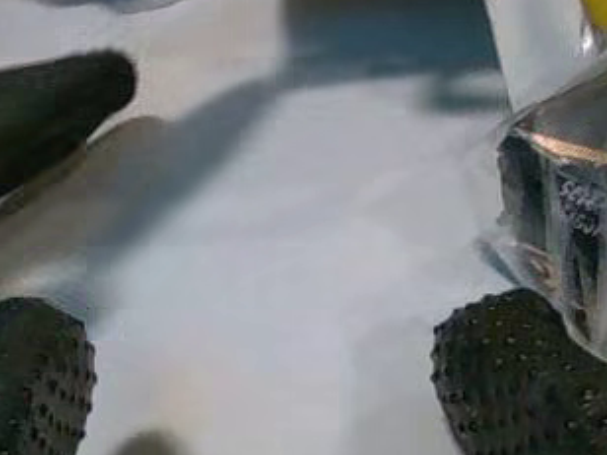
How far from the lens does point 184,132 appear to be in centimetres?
18.8

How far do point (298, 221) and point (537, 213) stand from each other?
54 mm

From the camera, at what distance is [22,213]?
0.577 feet

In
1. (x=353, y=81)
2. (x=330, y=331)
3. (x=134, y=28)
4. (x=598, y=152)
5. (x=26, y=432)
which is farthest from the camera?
(x=134, y=28)

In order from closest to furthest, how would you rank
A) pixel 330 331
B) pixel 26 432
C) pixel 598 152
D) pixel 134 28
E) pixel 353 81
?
pixel 26 432 < pixel 598 152 < pixel 330 331 < pixel 353 81 < pixel 134 28

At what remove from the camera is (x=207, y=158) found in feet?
0.583

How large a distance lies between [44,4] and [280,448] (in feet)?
0.718

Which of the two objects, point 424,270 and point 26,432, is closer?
point 26,432

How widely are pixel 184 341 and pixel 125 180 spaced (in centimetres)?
5.7

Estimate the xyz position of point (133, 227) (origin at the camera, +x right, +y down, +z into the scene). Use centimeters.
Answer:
(-3.6, 0.0, 16.4)

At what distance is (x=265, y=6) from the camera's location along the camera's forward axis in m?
0.233

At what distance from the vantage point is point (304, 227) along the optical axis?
5.99 inches

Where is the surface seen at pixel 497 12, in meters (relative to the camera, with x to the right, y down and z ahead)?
(0.033, -0.037, 0.144)

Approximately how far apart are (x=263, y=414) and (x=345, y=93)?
8.9cm

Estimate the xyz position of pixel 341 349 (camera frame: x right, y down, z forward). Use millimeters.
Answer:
(6, 20, 127)

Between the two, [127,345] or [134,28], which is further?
[134,28]

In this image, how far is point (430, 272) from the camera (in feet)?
0.448

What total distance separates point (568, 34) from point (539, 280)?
0.149ft

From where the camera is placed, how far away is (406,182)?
0.156 m

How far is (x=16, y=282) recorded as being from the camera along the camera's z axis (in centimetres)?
15.7

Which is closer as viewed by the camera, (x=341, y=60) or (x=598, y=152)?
(x=598, y=152)

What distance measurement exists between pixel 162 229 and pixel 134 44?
0.096 metres

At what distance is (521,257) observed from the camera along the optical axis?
122 mm
